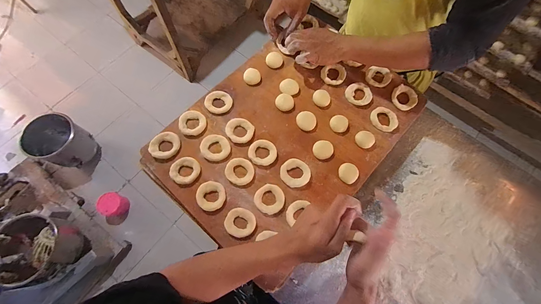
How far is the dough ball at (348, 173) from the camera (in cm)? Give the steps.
Endpoints: (348, 162), (348, 184)
Physical span ≈ 5.0 cm
Span in the image = 184 − 162 = 22 px
Focal length ≈ 240 px
Depth = focal length × physical span ÷ span in the image = 240 × 5.0 ÷ 22 = 54.5 cm
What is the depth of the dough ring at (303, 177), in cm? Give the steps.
Endpoints: (279, 173), (311, 173)
Physical span ≈ 7.0 cm
Span in the image = 311 − 279 = 32 px
Depth = focal length × physical span ÷ span in the image = 240 × 7.0 ÷ 32 = 52.5 cm
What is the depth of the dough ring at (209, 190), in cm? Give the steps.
Endpoints: (210, 180), (210, 211)
Physical span ≈ 6.7 cm
Span in the image = 211 − 180 = 31 px
Depth = focal length × physical span ÷ span in the image = 240 × 6.7 ÷ 31 = 51.9 cm
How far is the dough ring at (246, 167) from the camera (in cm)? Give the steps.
Endpoints: (224, 171), (254, 171)
Physical span ≈ 6.7 cm
Span in the image = 254 − 224 = 30 px
Depth = focal length × physical span ÷ span in the image = 240 × 6.7 ÷ 30 = 53.6 cm
